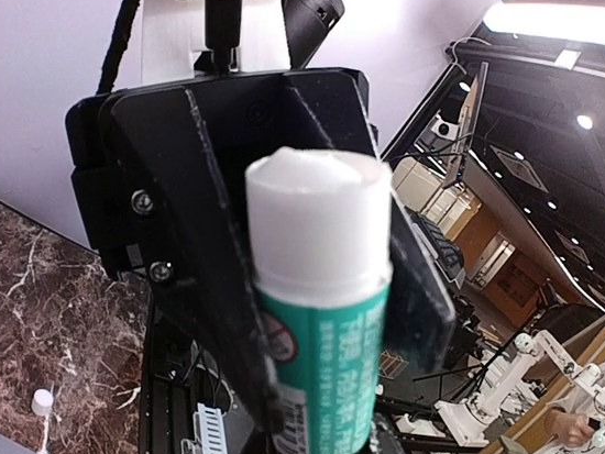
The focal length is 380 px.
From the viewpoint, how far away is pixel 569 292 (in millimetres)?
4518

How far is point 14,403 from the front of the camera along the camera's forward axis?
0.987ft

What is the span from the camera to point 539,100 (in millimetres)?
3151

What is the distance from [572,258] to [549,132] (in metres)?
2.392

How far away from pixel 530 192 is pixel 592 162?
1.627 metres

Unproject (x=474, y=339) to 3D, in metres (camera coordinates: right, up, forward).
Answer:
(1.803, -1.176, 3.565)

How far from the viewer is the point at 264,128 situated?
0.355 feet

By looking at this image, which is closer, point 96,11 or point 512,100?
point 96,11

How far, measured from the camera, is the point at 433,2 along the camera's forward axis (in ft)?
2.100

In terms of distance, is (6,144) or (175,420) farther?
(6,144)

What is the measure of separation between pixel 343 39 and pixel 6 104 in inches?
25.54

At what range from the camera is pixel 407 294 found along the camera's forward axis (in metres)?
0.069

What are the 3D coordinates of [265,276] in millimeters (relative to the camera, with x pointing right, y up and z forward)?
(-5, -7, 53)

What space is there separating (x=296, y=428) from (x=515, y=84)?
4.243 m

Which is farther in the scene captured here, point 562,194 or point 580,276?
point 580,276

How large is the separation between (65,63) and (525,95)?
4.035 meters

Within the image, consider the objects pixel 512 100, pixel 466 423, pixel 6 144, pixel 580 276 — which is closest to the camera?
pixel 6 144

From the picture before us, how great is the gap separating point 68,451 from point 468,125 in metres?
0.743

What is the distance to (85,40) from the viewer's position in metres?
0.528

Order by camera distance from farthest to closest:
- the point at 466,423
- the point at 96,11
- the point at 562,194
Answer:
the point at 562,194 > the point at 466,423 > the point at 96,11

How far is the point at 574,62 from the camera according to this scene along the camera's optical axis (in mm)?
404

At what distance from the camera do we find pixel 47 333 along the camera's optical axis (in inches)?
16.42

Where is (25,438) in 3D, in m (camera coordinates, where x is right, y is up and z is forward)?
(-0.293, -0.220, 0.279)
